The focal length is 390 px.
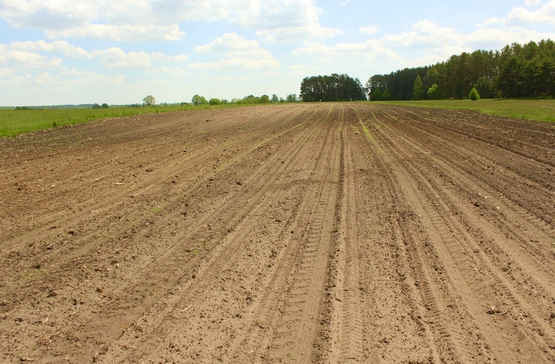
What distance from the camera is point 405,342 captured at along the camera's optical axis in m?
3.70

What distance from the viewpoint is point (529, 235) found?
20.1 feet

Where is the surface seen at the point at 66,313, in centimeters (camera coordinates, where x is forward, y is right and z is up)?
(424, -227, -141)

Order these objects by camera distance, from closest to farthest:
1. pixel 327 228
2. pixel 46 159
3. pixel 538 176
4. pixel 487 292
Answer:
pixel 487 292 < pixel 327 228 < pixel 538 176 < pixel 46 159

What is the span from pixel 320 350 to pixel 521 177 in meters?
8.41

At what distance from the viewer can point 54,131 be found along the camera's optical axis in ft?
74.3

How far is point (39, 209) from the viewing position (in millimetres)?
7777

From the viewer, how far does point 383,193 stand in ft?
28.2

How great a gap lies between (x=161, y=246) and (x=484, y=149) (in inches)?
472

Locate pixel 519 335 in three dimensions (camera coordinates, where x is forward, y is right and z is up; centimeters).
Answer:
(376, 231, -147)

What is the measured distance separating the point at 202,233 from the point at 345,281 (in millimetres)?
2663

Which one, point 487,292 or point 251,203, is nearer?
point 487,292

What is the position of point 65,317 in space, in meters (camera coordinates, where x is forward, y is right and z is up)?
(4.17, -2.24, -1.43)

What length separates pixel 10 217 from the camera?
7.41 metres

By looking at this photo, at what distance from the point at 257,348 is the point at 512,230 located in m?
4.86

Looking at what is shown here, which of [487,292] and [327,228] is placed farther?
[327,228]

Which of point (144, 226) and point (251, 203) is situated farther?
point (251, 203)

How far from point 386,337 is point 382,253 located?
1.92 m

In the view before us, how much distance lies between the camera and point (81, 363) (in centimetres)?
347

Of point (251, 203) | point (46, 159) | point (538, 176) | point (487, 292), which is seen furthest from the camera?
point (46, 159)

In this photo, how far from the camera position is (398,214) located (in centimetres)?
720

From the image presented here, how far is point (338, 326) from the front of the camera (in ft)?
12.8

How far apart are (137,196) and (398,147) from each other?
32.3 ft
